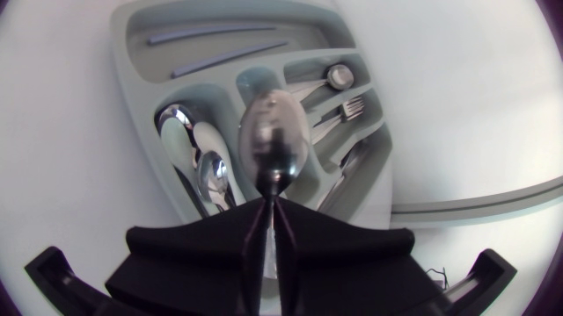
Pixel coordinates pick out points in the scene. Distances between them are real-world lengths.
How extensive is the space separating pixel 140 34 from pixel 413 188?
2.834 ft

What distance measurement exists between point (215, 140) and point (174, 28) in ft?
0.384

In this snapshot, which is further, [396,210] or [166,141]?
[396,210]

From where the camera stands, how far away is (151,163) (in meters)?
0.108

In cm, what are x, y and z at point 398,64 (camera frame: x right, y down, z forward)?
(36.2, -24.3, 46.3)

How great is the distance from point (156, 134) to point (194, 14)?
0.126m

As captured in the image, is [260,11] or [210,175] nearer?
[210,175]

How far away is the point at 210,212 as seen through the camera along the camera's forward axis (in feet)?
0.454

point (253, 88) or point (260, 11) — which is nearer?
point (253, 88)

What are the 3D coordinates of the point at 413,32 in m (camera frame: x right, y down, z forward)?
(0.385, -0.316, 0.380)

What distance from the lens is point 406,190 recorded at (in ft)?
2.132

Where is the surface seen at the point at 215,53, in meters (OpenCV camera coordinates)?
(-0.058, -0.095, 0.180)

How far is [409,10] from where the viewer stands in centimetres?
35.0

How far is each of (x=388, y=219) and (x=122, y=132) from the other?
1.817ft

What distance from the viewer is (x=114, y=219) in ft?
0.338

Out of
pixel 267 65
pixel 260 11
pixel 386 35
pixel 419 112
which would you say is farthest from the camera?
pixel 419 112

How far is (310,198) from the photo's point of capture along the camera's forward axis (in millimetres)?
177

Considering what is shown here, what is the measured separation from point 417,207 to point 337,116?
390 millimetres

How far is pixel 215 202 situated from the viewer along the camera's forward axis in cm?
14.1

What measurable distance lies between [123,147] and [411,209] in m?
0.612

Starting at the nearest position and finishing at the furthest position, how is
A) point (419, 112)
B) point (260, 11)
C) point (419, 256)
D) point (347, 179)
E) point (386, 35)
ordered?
point (260, 11), point (347, 179), point (386, 35), point (419, 112), point (419, 256)

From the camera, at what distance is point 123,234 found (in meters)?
0.105

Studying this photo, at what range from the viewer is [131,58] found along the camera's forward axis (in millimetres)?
122
